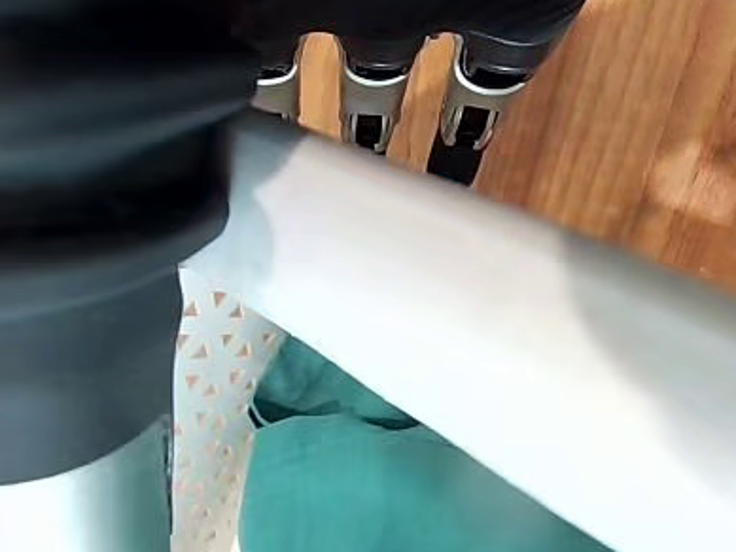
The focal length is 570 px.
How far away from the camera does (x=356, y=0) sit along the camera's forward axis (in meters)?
0.07

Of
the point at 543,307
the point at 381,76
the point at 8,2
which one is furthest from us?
the point at 381,76

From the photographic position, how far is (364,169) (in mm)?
72

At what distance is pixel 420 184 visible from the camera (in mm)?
70

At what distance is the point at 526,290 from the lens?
2.43 inches

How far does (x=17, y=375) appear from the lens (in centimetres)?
5.5

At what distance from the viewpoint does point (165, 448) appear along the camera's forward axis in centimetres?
7.9

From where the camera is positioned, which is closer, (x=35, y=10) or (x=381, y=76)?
(x=35, y=10)

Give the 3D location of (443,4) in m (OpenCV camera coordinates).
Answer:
(0.010, -0.035, 0.072)

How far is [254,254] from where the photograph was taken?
0.07 m

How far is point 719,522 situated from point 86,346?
63 millimetres

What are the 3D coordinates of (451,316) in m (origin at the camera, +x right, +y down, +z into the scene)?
(0.009, 0.005, 0.065)

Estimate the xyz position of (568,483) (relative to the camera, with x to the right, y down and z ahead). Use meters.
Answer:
(0.021, 0.022, 0.061)

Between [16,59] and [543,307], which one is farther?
[543,307]

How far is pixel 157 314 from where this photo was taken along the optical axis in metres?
0.06

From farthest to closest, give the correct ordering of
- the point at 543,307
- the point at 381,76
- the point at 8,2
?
1. the point at 381,76
2. the point at 543,307
3. the point at 8,2

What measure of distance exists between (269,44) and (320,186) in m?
0.02

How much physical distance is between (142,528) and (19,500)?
0.66 inches

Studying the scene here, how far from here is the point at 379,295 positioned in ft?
0.23

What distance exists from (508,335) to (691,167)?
155 mm

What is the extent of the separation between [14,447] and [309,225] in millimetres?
40

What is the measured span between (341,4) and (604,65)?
157mm

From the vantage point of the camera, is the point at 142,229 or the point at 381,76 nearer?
the point at 142,229
